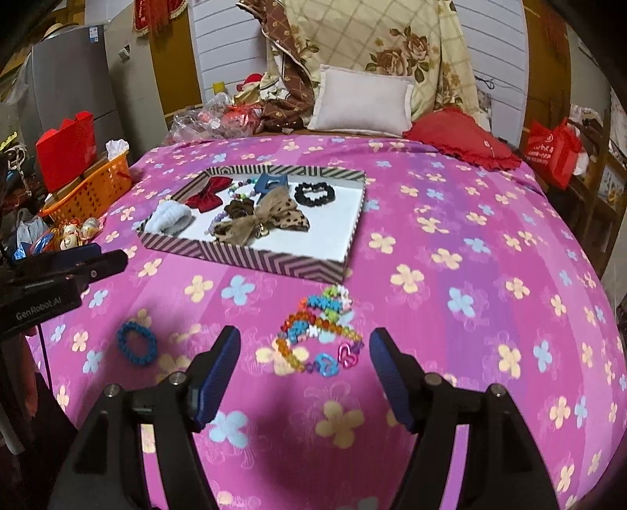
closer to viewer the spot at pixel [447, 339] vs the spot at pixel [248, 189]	The spot at pixel [447, 339].
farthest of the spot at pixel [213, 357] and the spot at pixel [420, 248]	The spot at pixel [420, 248].
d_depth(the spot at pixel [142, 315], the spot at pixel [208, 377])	168 mm.
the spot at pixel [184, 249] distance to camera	296 mm.
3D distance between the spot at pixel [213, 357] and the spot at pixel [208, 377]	13 mm.
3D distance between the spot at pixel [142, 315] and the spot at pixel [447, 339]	342 mm.
